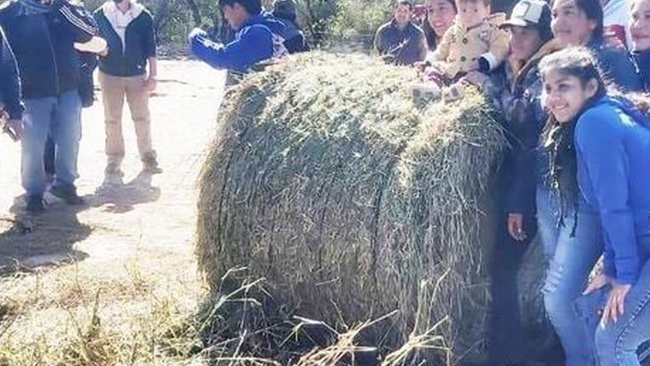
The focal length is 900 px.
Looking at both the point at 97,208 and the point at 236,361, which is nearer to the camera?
the point at 236,361

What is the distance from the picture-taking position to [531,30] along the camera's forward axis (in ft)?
11.7

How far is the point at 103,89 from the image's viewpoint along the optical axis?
8.16m

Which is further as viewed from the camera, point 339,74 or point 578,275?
point 339,74

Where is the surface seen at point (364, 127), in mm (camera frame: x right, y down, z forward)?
(161, -226, 3663)

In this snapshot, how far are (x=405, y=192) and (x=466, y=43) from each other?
891 mm

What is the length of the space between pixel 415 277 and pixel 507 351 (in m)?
0.71

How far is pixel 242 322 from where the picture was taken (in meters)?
4.02

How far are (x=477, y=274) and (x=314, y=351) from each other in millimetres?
858

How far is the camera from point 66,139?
24.1ft

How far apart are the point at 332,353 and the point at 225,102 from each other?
1.74 metres

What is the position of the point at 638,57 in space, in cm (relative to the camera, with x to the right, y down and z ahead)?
(127, -51, 353)

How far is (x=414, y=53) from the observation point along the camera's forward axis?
27.2 feet

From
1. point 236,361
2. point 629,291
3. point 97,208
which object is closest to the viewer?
point 629,291

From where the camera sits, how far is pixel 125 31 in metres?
8.03

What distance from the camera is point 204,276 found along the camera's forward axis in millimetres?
4333

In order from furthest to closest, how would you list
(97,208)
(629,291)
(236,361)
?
(97,208) → (236,361) → (629,291)

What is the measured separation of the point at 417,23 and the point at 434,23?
4159 mm

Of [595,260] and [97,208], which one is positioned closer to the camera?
[595,260]

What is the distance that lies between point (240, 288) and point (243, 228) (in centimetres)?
26

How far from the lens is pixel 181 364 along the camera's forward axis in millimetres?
3703

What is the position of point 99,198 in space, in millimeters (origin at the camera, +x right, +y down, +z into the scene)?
(-1767, 117, 7500)

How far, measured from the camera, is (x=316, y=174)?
3733 mm
